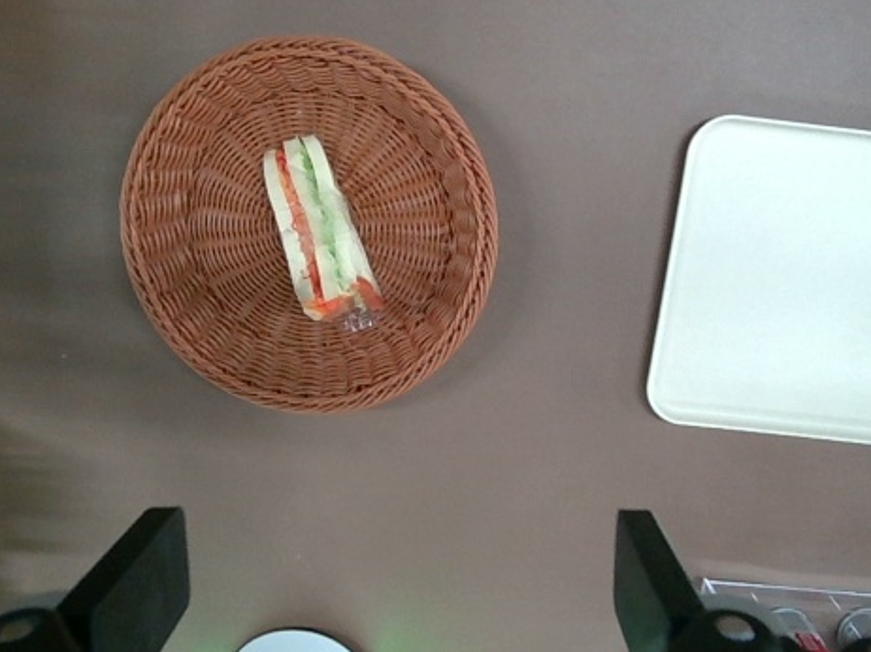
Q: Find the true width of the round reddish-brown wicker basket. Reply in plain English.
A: It measures about 29.0 centimetres.
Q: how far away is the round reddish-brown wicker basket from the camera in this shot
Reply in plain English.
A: The round reddish-brown wicker basket sits about 61.4 centimetres away.
